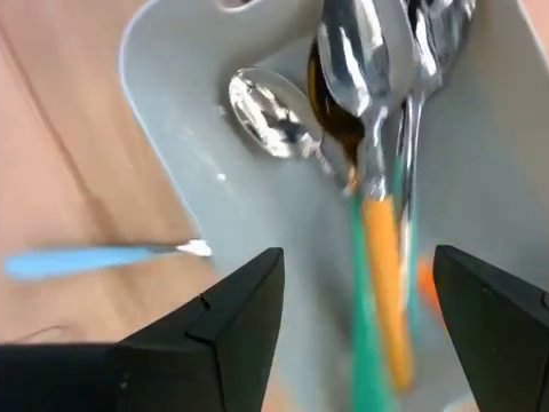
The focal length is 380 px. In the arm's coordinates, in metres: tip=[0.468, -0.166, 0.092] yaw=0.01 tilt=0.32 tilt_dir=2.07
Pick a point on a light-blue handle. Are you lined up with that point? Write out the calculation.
Light-blue handle: pixel (38, 264)
Where the gripper would land: (376, 236)
Error right in the picture ≈ -0.212 m
Error up in the picture ≈ -0.030 m
Picture right, in the arm's axes = (cos(yaw), sin(yaw)) = (cos(0.01), sin(0.01)) = (1.000, 0.010)
Picture up, in the arm's axes = (-sin(yaw), cos(yaw)) = (-0.010, 1.000)
Move = error right × picture right + error up × picture up = -0.212 × (1.000, 0.010) + (-0.030) × (-0.010, 1.000) = (-0.212, -0.032) m
New position = tip + move = (0.468, -0.166) + (-0.212, -0.032) = (0.256, -0.198) m
Length of the move = √((-0.212)² + (-0.032)²) = 0.214 m
Lined up (within 0.02 m)? 0.214 ≥ 0.02, so no
